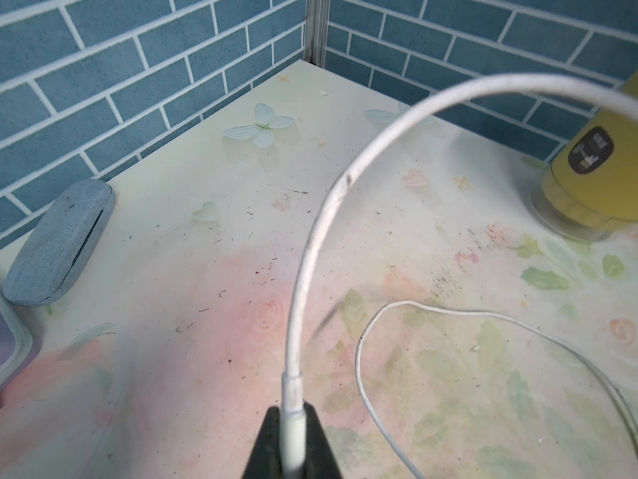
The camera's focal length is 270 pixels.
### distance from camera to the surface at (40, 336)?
23.0 centimetres.

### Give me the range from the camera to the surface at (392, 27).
50.0 centimetres.

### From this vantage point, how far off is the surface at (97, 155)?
33.2 centimetres.

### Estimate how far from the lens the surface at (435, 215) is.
36.9 centimetres.

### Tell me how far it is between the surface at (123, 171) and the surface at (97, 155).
3.4 centimetres.

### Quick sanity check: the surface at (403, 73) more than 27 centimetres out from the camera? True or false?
True.

